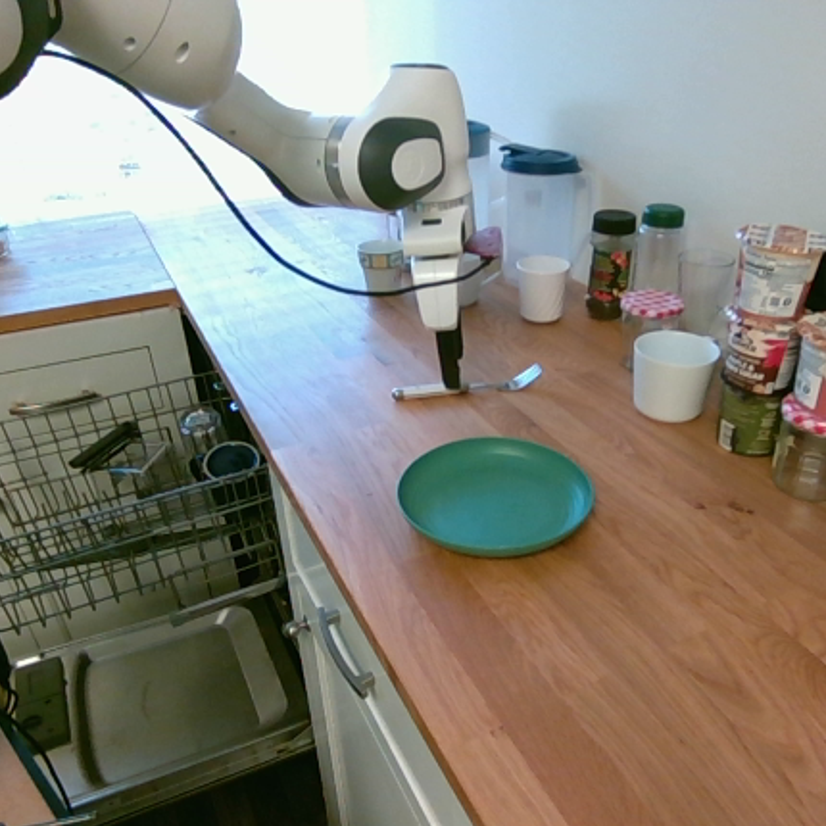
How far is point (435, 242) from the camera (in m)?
0.77
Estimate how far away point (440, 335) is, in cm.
85.0
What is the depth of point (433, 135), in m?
0.72
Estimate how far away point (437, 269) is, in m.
0.78
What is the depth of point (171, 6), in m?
0.50
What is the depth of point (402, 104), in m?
0.71
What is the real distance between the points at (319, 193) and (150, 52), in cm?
24.5
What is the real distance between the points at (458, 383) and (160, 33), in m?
0.48
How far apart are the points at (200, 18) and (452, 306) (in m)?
0.35
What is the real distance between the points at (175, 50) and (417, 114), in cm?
26.3
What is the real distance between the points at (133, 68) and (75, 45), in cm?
3.7
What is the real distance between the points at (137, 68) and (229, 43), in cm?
6.9
